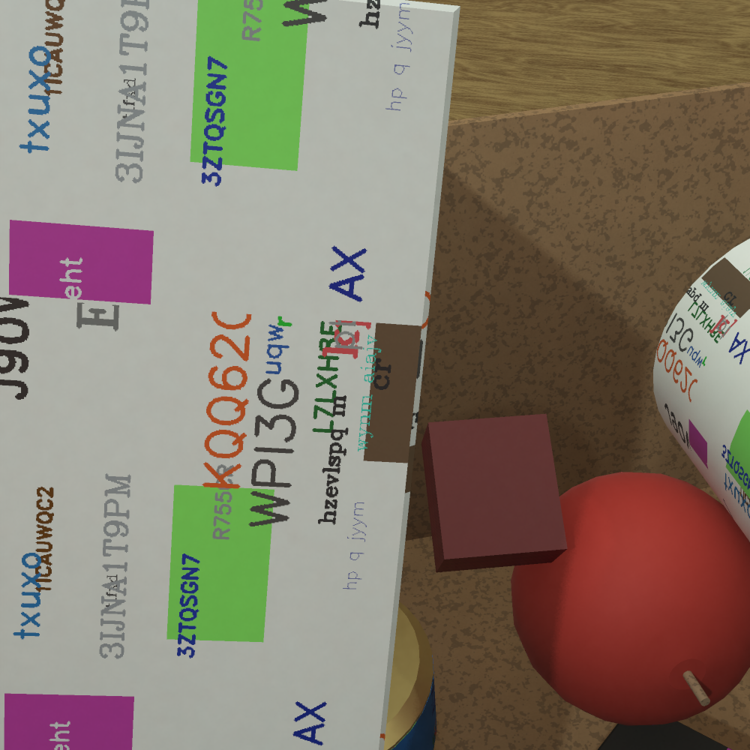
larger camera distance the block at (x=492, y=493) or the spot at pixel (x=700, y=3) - The spot at pixel (x=700, y=3)
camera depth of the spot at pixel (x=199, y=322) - 0.123 m
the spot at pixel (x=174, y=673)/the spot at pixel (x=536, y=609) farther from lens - The spot at pixel (x=536, y=609)
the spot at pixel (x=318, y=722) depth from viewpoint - 0.137 m
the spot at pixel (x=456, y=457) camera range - 0.277 m
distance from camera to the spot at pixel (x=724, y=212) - 0.376 m
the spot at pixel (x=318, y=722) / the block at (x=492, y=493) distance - 0.143 m
